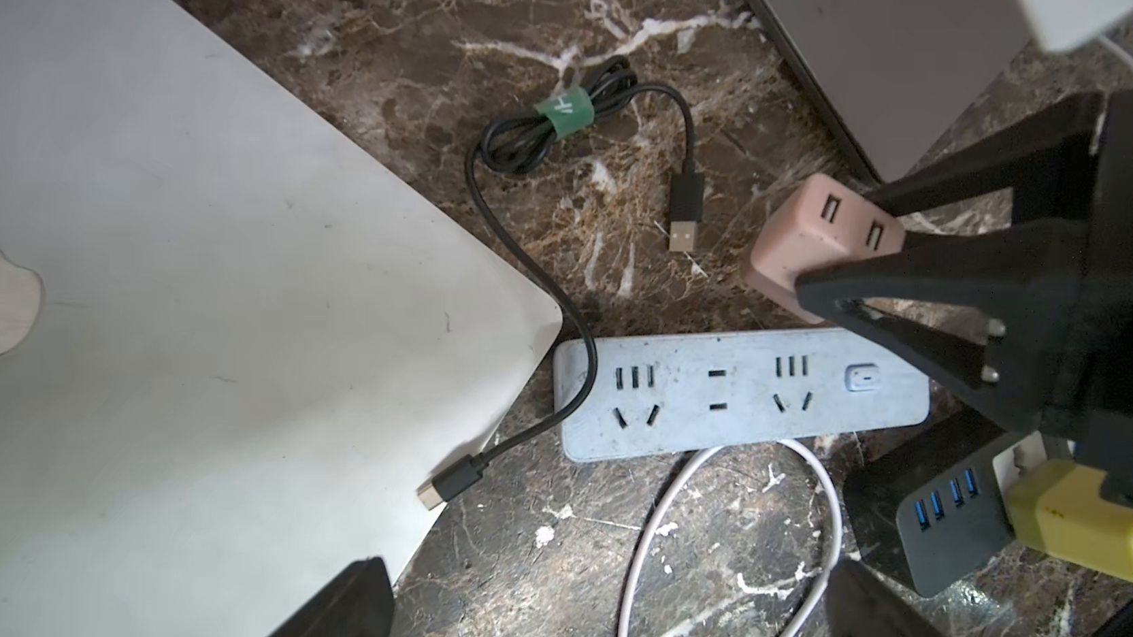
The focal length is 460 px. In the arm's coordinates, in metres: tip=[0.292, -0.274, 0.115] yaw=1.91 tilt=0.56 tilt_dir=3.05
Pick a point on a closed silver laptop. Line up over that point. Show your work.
Closed silver laptop: pixel (202, 341)
Going straight down, the gripper lands at: (541, 462)
Gap right in the image: about -0.115 m
Gap up in the image: about 0.049 m
Image right, in the arm's axes = (cos(yaw), sin(yaw)) = (cos(1.91), sin(1.91)) = (-0.333, 0.943)
Image up, in the arm's axes = (-sin(yaw), cos(yaw)) = (-0.943, -0.333)
Move = gap right * image right + gap up * image up = -0.115 * (-0.333, 0.943) + 0.049 * (-0.943, -0.333) = (-0.008, -0.125) m
New position = tip + move = (0.292, -0.274) + (-0.008, -0.125) = (0.284, -0.399) m
Distance to move = sqrt((-0.008)^2 + (-0.125)^2) = 0.125 m
Lined up to begin with (within 0.02 m)? 0.125 >= 0.02, so no
